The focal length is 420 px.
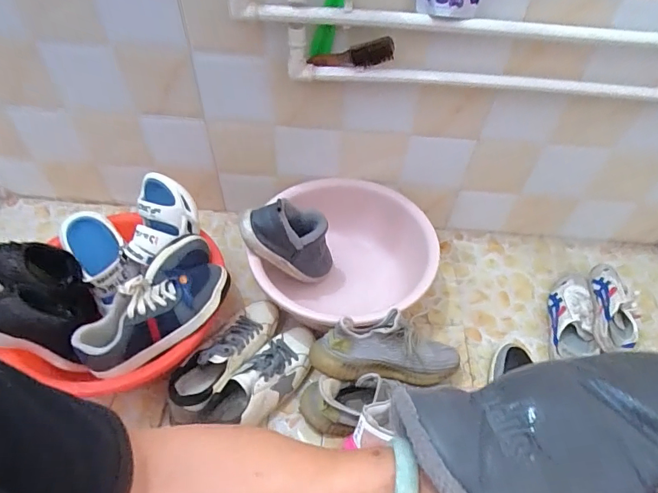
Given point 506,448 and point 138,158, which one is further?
point 138,158

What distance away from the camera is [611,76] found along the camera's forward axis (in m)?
0.79

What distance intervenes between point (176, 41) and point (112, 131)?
0.26 metres

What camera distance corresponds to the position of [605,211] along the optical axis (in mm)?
1020

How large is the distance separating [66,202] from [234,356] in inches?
24.08

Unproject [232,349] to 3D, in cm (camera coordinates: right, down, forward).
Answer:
(-17.6, 18.9, 76.5)

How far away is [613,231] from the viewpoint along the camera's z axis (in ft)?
3.48

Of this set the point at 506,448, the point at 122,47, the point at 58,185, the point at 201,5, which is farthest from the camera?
the point at 58,185

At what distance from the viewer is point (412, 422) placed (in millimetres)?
258

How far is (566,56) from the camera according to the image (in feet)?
2.41

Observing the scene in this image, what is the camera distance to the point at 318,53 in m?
0.72

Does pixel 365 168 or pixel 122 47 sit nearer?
pixel 122 47

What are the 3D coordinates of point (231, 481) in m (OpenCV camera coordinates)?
(-0.060, 0.146, 0.260)

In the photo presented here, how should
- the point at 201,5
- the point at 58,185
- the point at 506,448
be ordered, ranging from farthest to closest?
the point at 58,185 → the point at 201,5 → the point at 506,448

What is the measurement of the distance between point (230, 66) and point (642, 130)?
2.679 ft

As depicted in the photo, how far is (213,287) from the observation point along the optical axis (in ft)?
2.41

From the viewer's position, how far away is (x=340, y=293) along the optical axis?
1016mm

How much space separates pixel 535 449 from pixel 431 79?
649 millimetres

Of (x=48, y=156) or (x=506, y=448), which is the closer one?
(x=506, y=448)

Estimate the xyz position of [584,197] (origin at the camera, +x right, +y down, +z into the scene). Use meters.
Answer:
(0.616, -0.117, 1.002)

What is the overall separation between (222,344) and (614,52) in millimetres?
866

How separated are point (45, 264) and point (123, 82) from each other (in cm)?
36.4

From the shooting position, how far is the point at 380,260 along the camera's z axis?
0.99 meters
